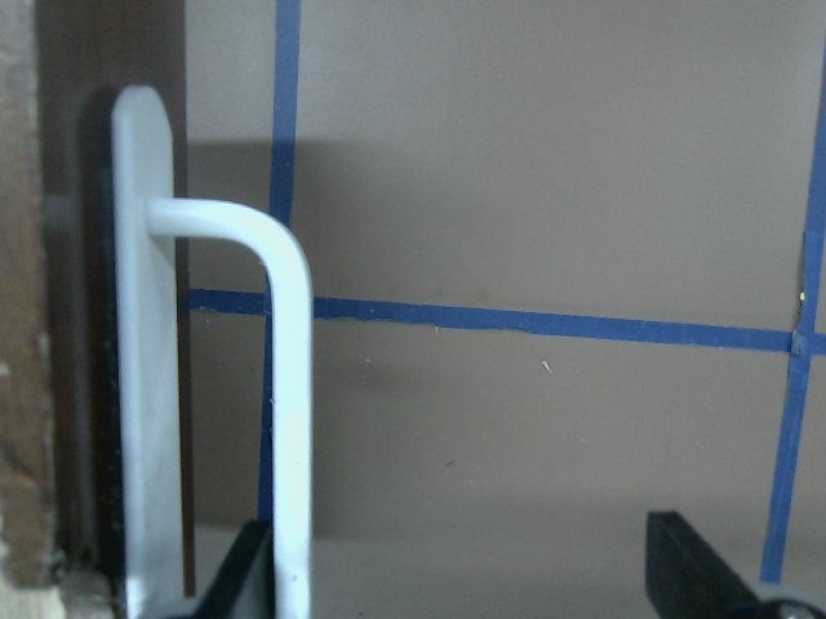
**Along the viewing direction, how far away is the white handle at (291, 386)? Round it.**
13 centimeters

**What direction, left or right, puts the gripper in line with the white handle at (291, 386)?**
left

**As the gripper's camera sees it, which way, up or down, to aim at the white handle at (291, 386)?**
up

